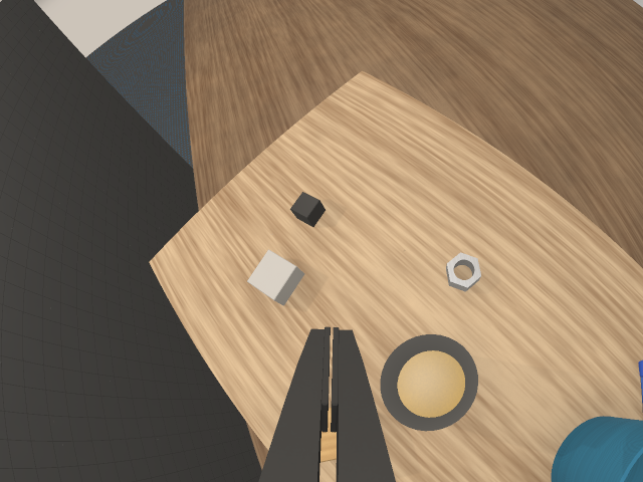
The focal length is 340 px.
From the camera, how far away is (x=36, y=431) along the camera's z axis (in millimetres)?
314

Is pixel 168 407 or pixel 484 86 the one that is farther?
pixel 168 407

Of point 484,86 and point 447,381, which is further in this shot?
point 484,86

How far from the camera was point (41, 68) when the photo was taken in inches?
22.04

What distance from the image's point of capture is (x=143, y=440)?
50.7cm

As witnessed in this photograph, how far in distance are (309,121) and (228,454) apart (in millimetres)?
786

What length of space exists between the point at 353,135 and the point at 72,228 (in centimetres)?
58.3

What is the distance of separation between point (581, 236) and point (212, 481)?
80.8cm

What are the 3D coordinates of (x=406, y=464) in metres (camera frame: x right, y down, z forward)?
(0.064, 0.171, 0.219)

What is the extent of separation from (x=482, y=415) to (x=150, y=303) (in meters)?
0.738

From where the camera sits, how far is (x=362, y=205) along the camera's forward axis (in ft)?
1.034

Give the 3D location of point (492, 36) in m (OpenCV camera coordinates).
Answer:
(0.224, -0.271, 0.360)

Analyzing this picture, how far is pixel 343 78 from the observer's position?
39.1 cm

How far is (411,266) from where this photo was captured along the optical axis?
0.919 feet

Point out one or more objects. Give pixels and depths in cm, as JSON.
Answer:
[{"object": "cube", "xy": [307, 209], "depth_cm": 30.5}, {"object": "bottle", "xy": [429, 383], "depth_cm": 13.6}, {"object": "nut", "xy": [467, 263], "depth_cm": 26.1}, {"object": "block", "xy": [275, 277], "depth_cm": 28.6}]

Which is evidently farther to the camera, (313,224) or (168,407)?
(168,407)

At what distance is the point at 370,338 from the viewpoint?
267mm

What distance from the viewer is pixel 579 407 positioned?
19.4 centimetres
